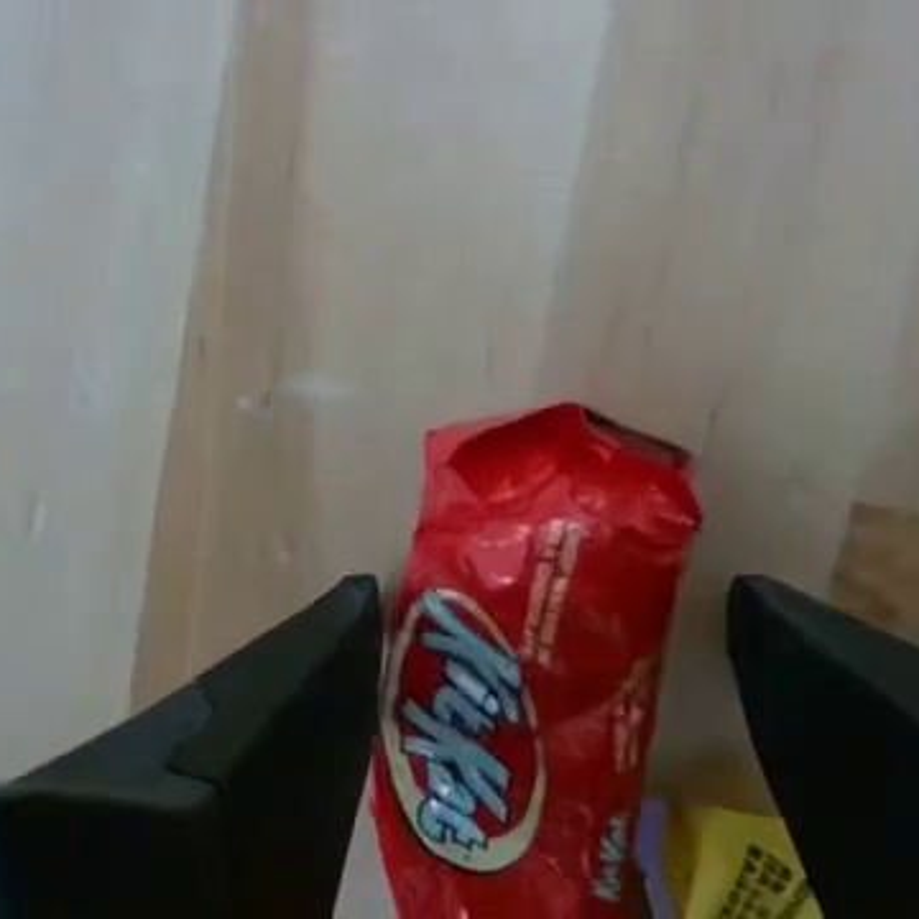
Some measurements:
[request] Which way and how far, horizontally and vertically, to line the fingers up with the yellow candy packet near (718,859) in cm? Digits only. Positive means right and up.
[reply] 2.1, -3.0
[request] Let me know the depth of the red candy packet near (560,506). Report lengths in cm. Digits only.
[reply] 9.2
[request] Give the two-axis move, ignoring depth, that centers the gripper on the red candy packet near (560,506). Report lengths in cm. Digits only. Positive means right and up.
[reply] -0.2, 2.0
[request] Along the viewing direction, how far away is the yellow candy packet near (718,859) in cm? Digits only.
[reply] 10.8
